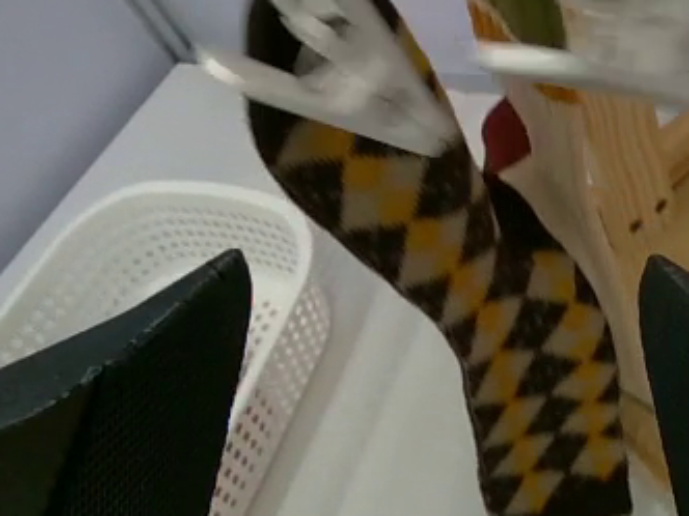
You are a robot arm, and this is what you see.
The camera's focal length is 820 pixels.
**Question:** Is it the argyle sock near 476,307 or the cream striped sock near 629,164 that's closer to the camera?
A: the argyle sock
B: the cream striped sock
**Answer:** A

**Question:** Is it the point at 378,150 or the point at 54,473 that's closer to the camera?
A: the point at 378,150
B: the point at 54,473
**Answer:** B

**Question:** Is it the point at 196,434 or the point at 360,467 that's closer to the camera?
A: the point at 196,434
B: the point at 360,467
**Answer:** A

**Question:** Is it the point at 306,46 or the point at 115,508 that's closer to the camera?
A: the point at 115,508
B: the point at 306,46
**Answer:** A

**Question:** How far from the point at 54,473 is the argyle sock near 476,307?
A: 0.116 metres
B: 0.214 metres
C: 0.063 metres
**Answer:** B

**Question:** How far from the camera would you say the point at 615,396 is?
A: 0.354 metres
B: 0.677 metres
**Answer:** A

